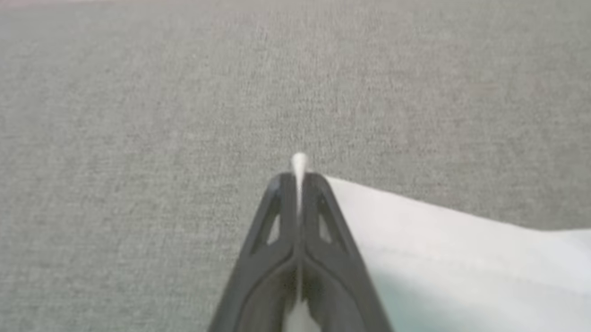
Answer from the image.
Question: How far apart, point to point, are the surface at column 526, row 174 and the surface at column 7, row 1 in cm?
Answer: 113.3 centimetres

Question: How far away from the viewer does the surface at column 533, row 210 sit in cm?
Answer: 12.7 centimetres

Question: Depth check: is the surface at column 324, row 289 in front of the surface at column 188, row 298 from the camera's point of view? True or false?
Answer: true

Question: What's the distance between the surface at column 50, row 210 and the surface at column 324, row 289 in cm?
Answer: 11.2 centimetres

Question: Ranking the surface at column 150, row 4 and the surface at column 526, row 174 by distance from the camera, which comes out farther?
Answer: the surface at column 150, row 4

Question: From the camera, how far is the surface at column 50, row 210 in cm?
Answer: 14.6 centimetres

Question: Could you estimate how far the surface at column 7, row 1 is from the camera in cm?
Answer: 93.9 centimetres

